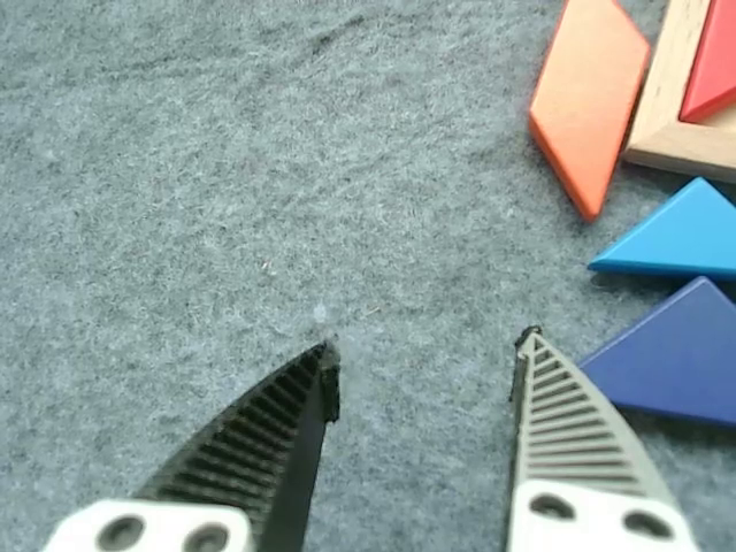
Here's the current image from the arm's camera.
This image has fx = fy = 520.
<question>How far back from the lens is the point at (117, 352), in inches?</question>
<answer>6.9 inches</answer>
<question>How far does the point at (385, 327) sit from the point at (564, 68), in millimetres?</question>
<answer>87 millimetres</answer>
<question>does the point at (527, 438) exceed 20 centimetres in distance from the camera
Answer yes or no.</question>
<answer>no</answer>
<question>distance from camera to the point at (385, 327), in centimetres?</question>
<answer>15.2 centimetres</answer>
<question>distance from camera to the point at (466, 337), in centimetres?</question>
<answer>14.5 centimetres</answer>
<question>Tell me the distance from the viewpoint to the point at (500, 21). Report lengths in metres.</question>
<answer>0.161 metres</answer>
